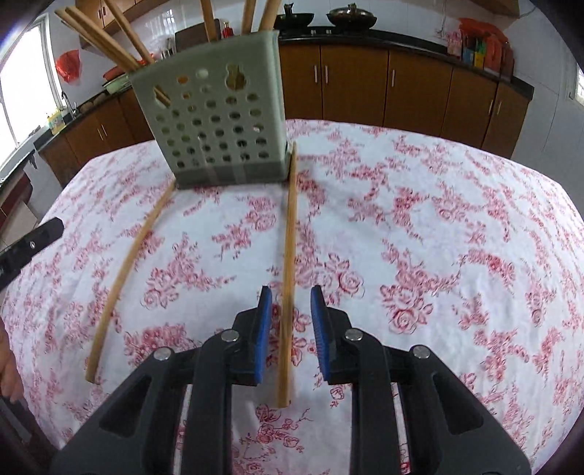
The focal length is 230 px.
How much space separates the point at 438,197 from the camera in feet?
0.627

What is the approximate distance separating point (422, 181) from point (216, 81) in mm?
220

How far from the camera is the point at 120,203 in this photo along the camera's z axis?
229 millimetres

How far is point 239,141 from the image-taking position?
0.607 ft

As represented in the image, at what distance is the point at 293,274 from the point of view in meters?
0.151

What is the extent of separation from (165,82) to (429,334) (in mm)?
269

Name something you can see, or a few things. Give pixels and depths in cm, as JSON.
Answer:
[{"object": "pale green perforated utensil holder", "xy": [219, 128], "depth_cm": 17.2}, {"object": "table", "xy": [438, 227], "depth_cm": 16.8}]

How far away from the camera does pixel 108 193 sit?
0.829 feet

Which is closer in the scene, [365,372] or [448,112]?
[365,372]

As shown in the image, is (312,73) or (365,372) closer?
(365,372)

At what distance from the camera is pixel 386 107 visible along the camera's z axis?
1.083 meters

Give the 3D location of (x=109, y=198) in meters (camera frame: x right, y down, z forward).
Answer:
(-0.265, -0.057, 0.243)

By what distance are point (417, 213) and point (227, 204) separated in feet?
0.570

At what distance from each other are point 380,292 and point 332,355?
78 millimetres

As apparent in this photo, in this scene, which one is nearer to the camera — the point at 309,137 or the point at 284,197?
the point at 284,197

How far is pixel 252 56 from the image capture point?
119 mm

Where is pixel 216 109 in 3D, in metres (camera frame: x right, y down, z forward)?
(-0.062, -0.107, 0.156)

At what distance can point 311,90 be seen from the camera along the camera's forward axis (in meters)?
1.085
